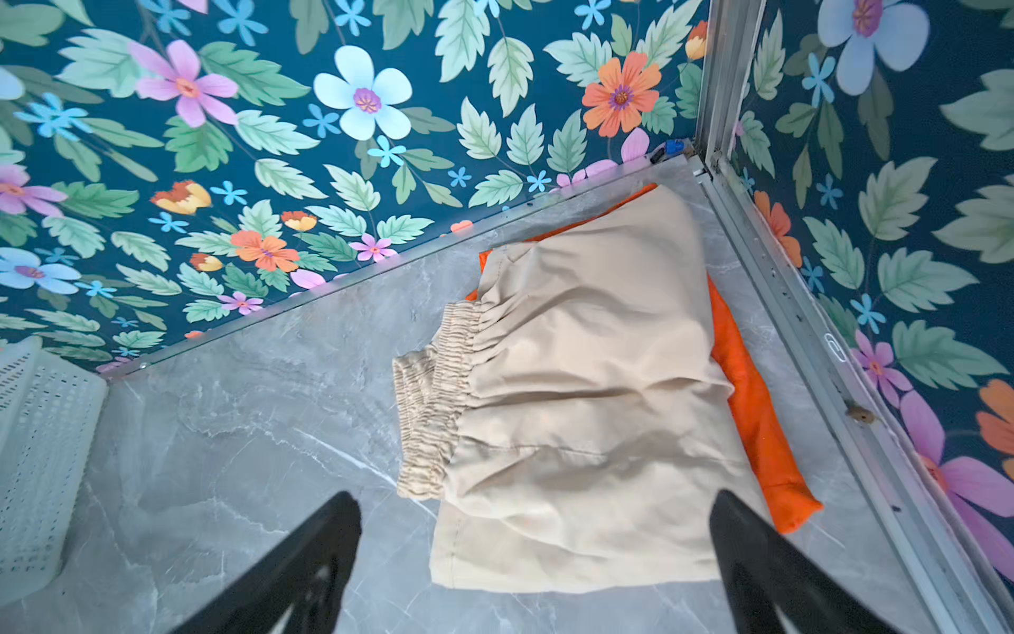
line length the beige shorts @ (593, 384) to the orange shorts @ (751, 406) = 123mm
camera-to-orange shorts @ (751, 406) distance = 281mm
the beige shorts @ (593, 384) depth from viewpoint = 307mm
